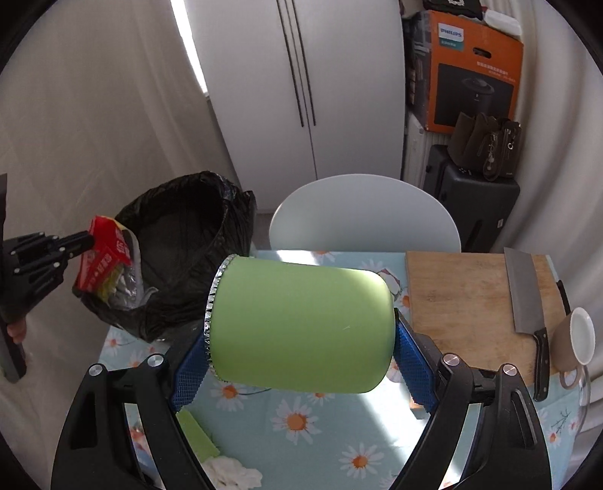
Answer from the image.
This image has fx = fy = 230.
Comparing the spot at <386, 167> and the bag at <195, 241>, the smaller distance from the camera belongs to the bag at <195, 241>.
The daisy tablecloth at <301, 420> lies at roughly 242 mm from the camera.
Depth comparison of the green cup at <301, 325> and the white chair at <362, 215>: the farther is the white chair.
